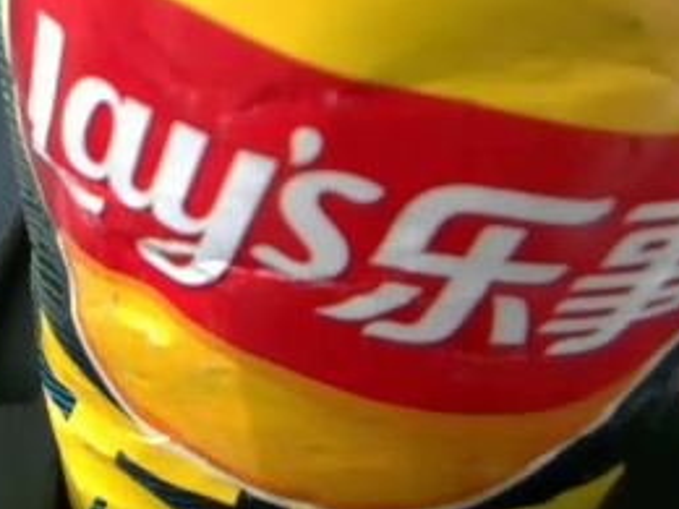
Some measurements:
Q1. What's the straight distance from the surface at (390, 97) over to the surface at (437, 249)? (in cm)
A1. 1.0 cm

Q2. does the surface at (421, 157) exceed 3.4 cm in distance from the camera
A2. yes

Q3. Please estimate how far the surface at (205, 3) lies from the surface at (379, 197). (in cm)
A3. 1.4 cm

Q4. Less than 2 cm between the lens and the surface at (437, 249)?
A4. no

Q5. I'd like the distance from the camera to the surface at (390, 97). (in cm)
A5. 4.5 cm

